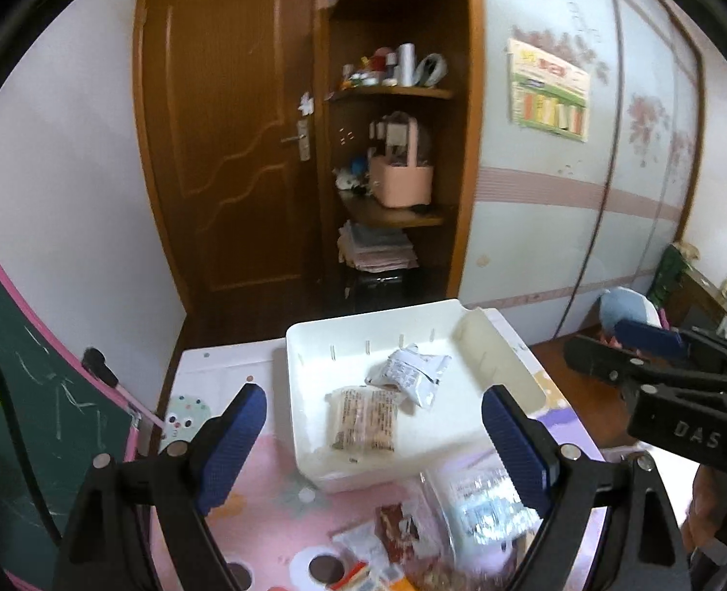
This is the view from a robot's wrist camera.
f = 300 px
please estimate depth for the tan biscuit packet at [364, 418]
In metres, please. That's 0.358 metres.
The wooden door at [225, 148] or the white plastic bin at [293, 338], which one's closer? The nearer one is the white plastic bin.
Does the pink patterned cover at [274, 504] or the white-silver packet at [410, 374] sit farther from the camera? That would be the white-silver packet.
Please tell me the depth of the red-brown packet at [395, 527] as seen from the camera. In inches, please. Approximately 10.2 inches.
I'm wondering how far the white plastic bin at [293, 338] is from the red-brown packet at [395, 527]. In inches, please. Around 11.8 inches, point to point.
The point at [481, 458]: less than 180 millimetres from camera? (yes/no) no
